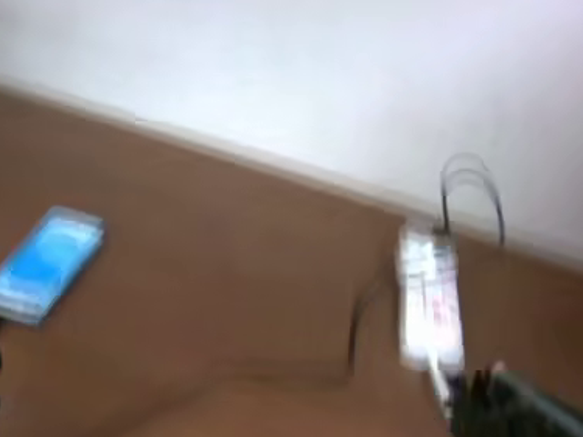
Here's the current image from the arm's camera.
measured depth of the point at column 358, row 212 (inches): 32
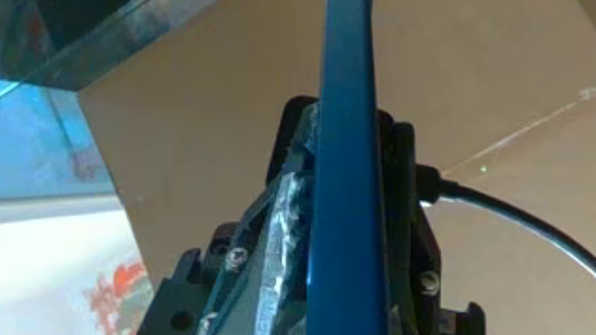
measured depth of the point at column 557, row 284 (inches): 31
